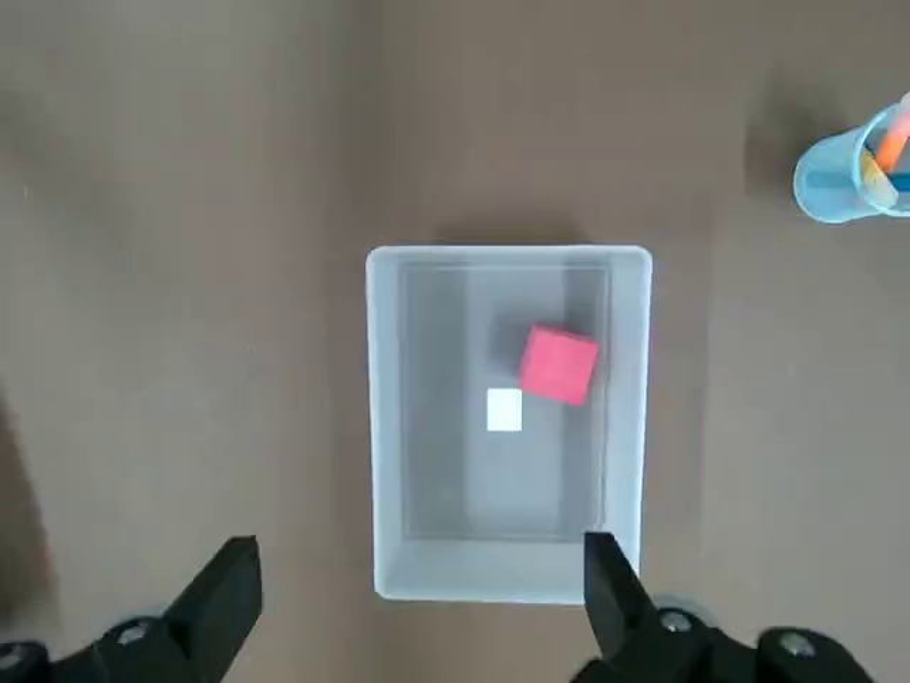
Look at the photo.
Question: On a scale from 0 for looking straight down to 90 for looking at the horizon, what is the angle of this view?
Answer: ~8 degrees

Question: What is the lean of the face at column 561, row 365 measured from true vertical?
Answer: ~88 degrees

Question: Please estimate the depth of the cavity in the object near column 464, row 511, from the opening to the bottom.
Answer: ~8.8 cm

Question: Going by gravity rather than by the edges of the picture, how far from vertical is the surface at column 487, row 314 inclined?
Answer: ~90 degrees

